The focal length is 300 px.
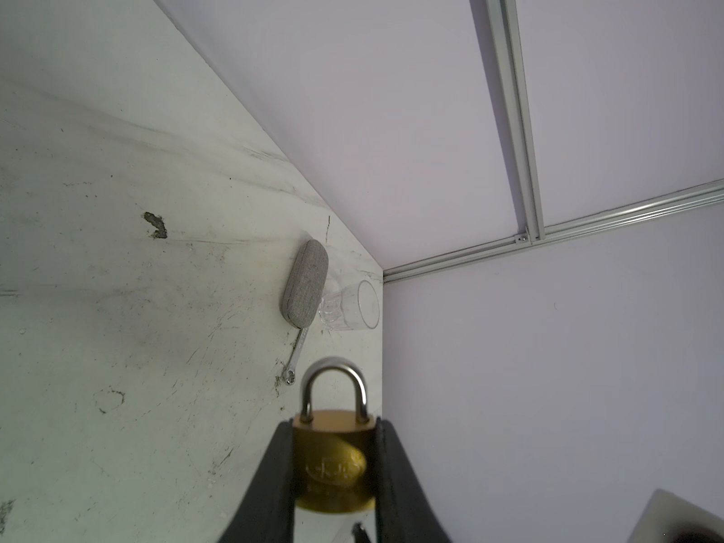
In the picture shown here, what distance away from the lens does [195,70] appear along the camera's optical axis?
1.376ft

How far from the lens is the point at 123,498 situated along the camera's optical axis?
25.0cm

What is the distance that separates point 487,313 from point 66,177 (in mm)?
782

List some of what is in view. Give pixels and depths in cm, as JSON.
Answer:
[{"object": "brass padlock", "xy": [333, 464], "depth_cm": 7.5}]

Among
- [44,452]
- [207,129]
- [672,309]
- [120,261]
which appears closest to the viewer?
[44,452]

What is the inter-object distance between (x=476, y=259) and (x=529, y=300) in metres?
0.154

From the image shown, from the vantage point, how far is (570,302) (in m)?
0.693

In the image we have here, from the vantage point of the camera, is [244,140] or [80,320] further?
[244,140]

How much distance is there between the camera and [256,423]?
38.9cm

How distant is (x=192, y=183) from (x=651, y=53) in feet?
2.119

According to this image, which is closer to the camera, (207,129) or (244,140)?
(207,129)

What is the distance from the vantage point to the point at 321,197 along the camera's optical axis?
68.8 centimetres

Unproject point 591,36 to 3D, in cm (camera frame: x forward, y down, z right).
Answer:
(43.7, -29.5, 30.6)

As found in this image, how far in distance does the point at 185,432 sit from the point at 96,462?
7.8cm

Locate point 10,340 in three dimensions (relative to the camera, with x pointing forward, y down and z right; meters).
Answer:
(0.207, 0.049, -0.263)

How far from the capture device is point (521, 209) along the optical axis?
0.714 metres

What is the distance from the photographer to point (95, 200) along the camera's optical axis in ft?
0.900

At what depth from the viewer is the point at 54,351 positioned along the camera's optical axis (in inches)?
8.96
